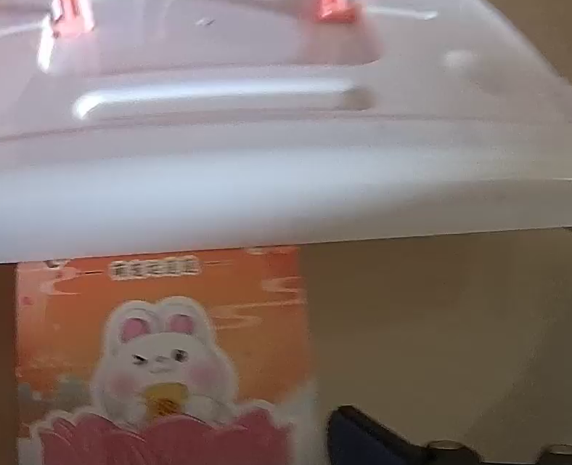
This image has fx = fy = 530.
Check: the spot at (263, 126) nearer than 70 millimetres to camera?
No.
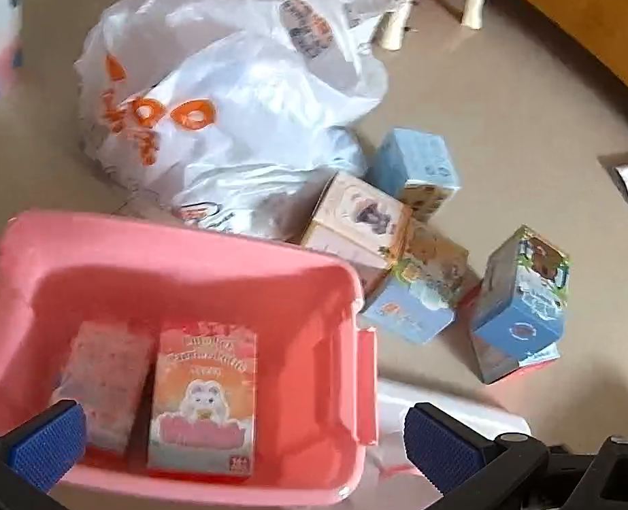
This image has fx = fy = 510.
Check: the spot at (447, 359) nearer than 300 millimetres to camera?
No.
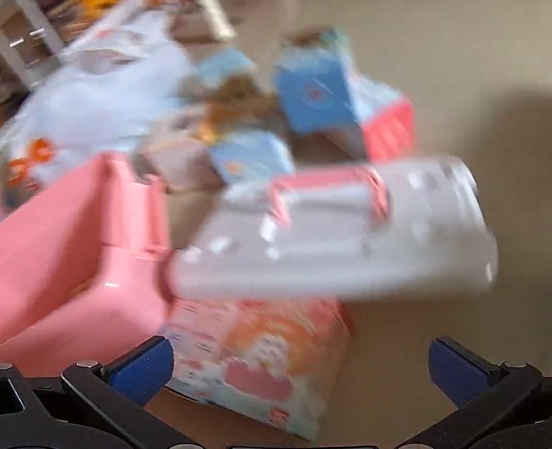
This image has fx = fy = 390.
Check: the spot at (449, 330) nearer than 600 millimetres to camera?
Yes.
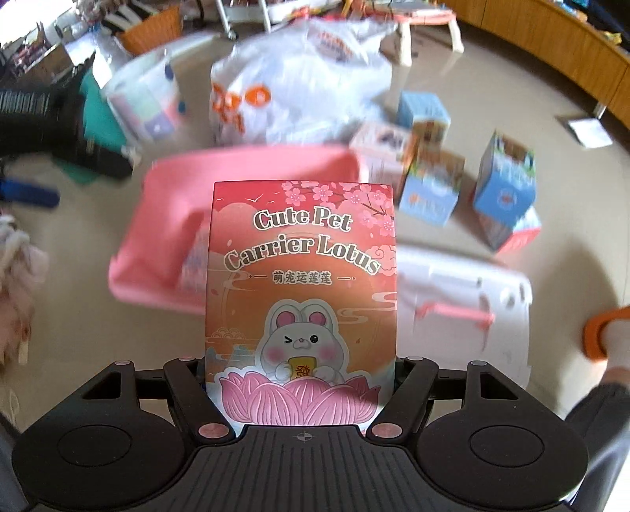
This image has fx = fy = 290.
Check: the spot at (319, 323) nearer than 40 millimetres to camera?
No.
